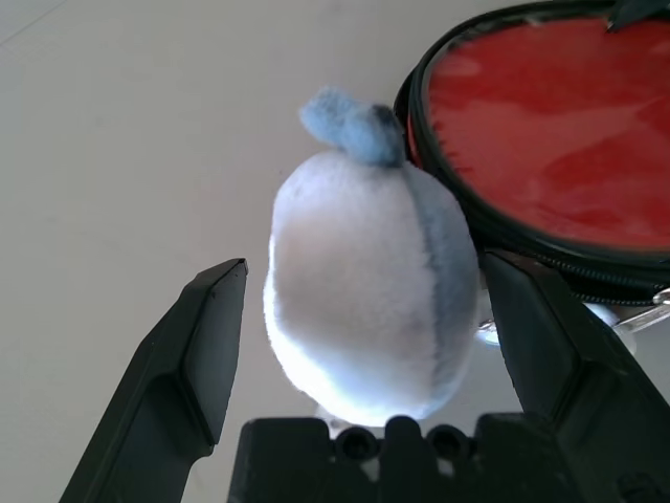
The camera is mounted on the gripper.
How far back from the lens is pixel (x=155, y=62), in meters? I'd say 0.320 m.
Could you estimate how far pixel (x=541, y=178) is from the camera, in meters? 0.201 m.
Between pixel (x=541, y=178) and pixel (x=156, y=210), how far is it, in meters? Best guess: 0.211 m.
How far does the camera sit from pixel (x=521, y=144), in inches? Around 8.4 in.
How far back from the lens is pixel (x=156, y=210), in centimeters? 24.4 cm, roughly.
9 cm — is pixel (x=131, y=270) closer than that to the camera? no
